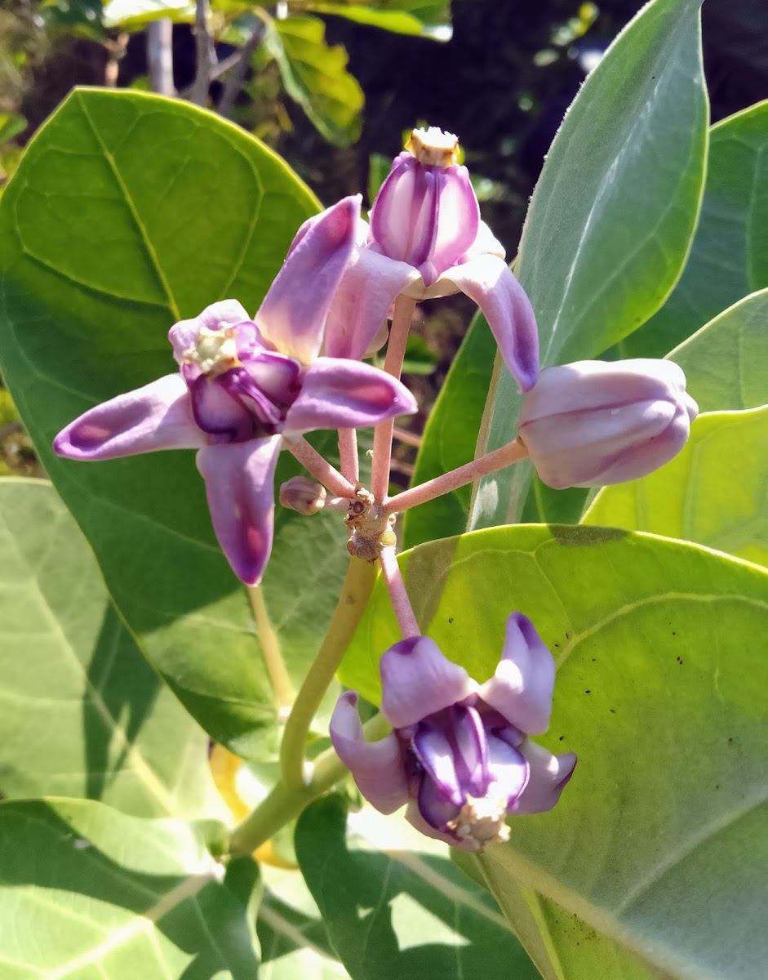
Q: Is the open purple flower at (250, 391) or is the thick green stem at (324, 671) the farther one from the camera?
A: The thick green stem.
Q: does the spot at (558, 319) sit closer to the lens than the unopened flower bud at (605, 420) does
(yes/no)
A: No.
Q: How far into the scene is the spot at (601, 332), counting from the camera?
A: About 206 millimeters.
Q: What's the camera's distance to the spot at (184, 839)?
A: About 225 millimeters.
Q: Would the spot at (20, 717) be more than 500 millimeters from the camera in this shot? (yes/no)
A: No.
